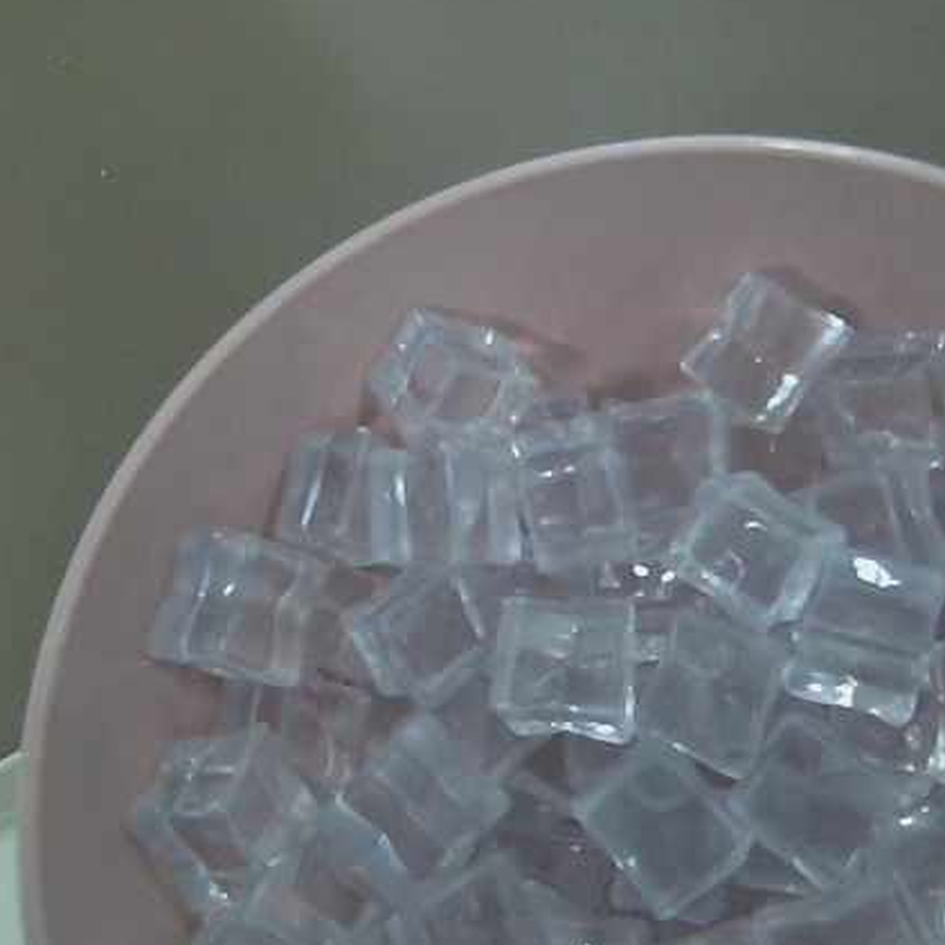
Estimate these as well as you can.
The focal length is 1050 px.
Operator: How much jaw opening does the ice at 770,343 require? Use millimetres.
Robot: approximately 22 millimetres
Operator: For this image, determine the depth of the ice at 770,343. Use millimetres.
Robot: approximately 203 millimetres
